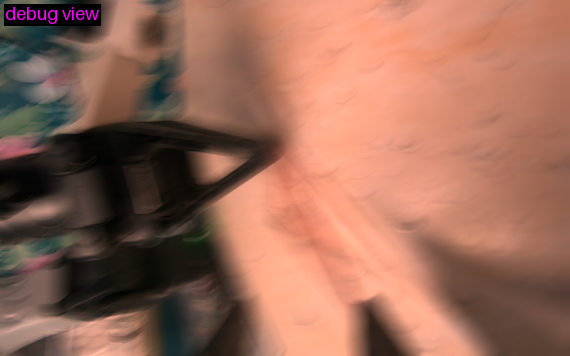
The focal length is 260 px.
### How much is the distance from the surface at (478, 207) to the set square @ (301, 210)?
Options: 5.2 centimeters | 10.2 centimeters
10.2 centimeters

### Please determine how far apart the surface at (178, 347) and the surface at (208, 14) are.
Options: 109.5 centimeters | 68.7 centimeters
68.7 centimeters

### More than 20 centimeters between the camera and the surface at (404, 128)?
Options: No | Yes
No

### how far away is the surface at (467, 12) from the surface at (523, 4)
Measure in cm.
1.4 centimeters

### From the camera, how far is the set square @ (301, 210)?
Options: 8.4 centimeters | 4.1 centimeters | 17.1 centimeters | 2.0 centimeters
17.1 centimeters

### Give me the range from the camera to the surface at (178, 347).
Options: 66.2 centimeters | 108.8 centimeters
66.2 centimeters

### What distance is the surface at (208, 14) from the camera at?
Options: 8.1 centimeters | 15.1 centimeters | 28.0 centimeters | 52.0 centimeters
28.0 centimeters

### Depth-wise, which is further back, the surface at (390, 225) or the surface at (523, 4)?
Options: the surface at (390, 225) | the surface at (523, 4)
the surface at (390, 225)

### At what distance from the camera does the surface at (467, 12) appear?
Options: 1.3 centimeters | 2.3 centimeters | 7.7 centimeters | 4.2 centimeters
7.7 centimeters

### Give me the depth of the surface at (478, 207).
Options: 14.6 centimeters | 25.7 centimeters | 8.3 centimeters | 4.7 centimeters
8.3 centimeters

